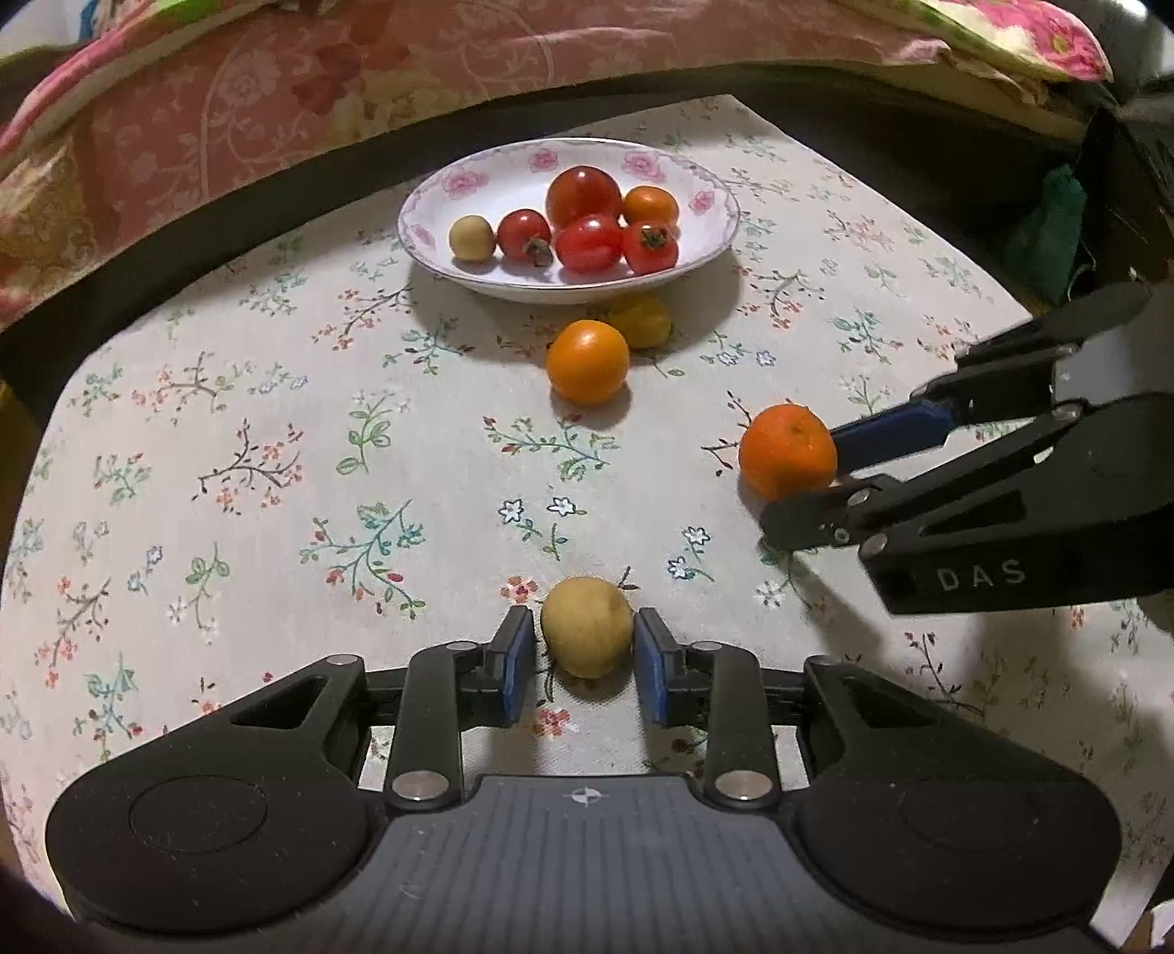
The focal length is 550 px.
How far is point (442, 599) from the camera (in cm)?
17.6
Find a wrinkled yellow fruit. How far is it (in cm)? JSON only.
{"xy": [642, 319], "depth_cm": 23.1}
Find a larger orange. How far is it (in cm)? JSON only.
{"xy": [789, 448], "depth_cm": 17.5}
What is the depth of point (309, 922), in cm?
3.5
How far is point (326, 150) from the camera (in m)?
0.28
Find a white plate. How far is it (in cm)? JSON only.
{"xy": [491, 183], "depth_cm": 30.6}
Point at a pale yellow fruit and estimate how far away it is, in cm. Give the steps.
Pixel: (585, 617)
Edge pixels: (586, 577), (586, 678)
Apparent span = 678 - 577 = 101 px
Physical span ≈ 2.9 cm
Depth = focal length × physical span / apparent span = 550 × 2.9 / 101 = 15.8 cm
